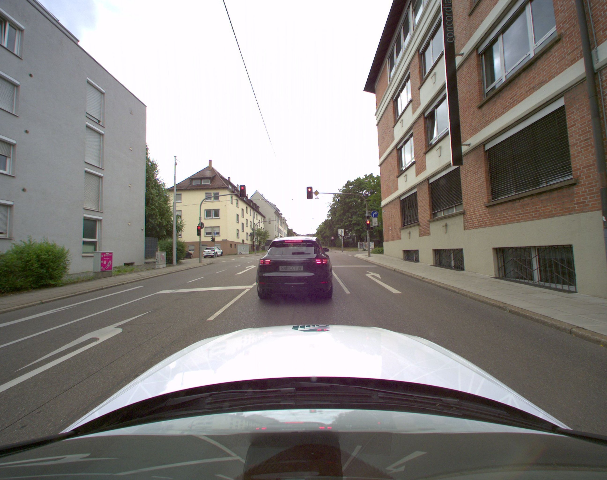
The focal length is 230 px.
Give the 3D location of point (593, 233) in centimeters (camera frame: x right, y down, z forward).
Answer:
(650, -12, 518)

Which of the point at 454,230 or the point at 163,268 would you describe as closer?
the point at 454,230

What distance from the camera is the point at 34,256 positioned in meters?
8.43

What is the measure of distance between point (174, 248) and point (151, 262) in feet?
11.7

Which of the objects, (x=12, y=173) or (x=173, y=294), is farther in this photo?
(x=12, y=173)

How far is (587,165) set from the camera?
5.23m

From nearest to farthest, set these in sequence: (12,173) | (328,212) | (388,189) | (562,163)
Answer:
(562,163) → (12,173) → (388,189) → (328,212)

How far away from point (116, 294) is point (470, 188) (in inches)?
536

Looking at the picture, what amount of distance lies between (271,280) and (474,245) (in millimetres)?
8116

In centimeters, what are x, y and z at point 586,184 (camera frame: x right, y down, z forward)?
(649, -123, 528)

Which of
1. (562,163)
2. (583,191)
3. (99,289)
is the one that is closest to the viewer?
(583,191)

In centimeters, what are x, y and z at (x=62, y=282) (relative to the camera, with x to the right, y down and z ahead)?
(-1011, 179, 937)

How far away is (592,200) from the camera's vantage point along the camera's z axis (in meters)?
5.18

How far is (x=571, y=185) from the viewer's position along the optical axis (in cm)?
556

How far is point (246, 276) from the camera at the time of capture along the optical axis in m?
10.1

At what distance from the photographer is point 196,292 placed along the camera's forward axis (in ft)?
24.0

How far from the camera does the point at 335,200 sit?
154ft

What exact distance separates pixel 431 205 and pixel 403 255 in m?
4.66

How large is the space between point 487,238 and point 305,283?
718 centimetres

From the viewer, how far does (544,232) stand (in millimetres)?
6216

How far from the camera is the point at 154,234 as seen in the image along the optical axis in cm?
1973

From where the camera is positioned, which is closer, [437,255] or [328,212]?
[437,255]

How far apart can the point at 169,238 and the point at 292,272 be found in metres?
20.1
